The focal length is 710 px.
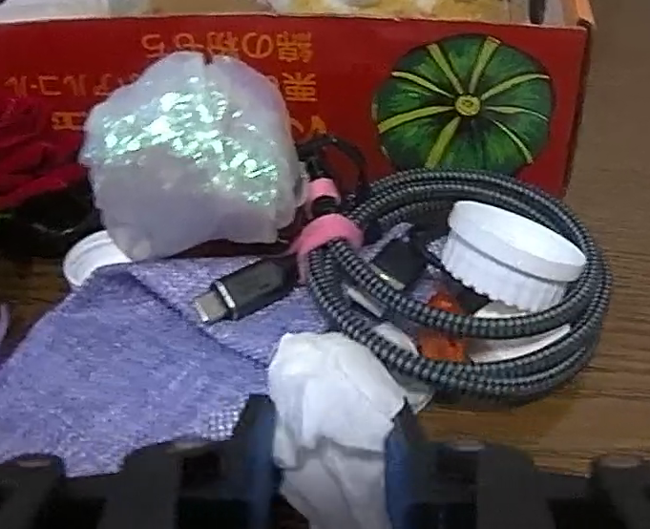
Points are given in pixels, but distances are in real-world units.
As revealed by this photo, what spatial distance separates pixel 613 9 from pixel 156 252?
352mm

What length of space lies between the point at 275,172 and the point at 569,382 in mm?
99

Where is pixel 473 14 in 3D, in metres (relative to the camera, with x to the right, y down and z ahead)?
(0.071, -0.118, 0.317)

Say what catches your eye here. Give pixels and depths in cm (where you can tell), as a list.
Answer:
- crumpled white tissue (336, 395): 12.3 cm
- coiled braided cable (516, 310)
- purple pouch (124, 366): 19.1 cm
- red cardboard box (342, 89): 22.7 cm
- iridescent bag (193, 157): 18.1 cm

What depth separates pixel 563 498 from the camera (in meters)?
0.087

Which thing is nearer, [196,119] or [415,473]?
[415,473]

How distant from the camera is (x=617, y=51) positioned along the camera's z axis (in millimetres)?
356

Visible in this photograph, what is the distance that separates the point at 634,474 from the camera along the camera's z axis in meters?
0.084

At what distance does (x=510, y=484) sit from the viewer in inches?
3.37

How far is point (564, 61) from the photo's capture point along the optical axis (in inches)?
8.07

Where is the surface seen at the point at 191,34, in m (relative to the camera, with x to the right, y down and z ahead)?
(-0.044, -0.075, 0.223)

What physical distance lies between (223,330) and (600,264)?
110mm

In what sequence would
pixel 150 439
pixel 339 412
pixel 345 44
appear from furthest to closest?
pixel 345 44, pixel 150 439, pixel 339 412

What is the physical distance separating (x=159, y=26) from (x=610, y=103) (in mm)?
208

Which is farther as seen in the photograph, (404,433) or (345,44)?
(345,44)

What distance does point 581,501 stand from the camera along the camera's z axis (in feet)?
0.284

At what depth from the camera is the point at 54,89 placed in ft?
0.812

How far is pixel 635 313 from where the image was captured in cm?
20.6
